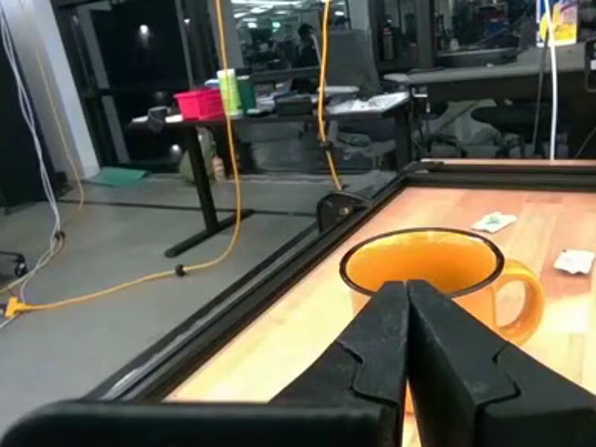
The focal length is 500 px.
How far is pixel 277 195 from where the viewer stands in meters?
3.920

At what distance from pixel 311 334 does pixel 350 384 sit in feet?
1.314

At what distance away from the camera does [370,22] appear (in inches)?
132.57

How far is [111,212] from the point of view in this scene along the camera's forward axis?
4.264 metres

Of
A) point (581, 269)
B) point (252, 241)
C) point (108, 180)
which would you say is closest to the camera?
point (581, 269)

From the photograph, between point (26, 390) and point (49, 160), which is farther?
point (49, 160)

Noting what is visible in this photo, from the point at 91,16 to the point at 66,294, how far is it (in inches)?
118.71

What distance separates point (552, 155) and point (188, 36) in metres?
3.676

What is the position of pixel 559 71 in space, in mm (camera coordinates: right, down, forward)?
(533, -310, 950)

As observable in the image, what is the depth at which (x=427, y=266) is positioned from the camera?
38.4cm

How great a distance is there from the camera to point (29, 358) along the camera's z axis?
7.438 feet

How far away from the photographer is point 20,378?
2.132 meters

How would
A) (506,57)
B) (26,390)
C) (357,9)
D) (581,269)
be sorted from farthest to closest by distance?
1. (357,9)
2. (26,390)
3. (506,57)
4. (581,269)

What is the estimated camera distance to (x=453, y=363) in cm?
7.0

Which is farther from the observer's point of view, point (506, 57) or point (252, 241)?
point (252, 241)

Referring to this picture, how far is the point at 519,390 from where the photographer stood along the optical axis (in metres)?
0.058

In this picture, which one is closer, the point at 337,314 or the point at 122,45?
the point at 337,314

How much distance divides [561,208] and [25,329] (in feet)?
8.473

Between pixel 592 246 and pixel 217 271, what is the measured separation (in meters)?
2.440

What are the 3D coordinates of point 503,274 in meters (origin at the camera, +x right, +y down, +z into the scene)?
(0.143, 0.035, 0.331)

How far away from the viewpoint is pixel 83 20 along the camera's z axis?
479.0 centimetres

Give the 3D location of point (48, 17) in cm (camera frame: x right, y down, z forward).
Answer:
(-225.0, -187.7, 477.6)

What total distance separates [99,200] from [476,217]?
4532 millimetres
